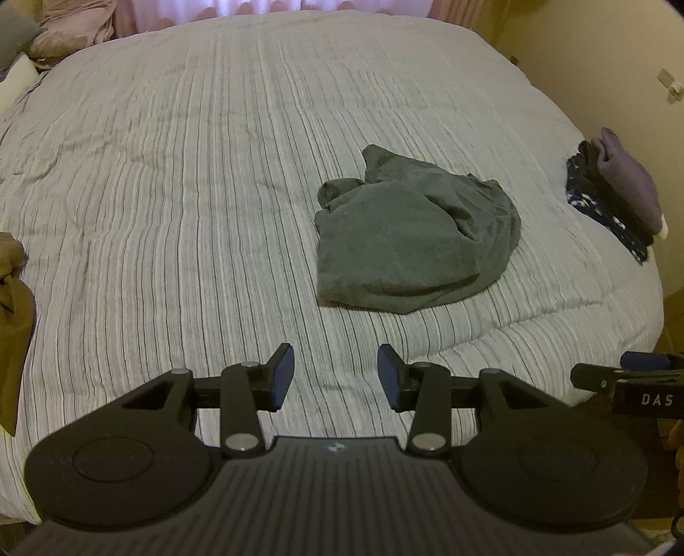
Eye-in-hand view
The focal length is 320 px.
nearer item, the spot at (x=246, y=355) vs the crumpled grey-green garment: The spot at (x=246, y=355).
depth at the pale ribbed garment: Not in this picture.
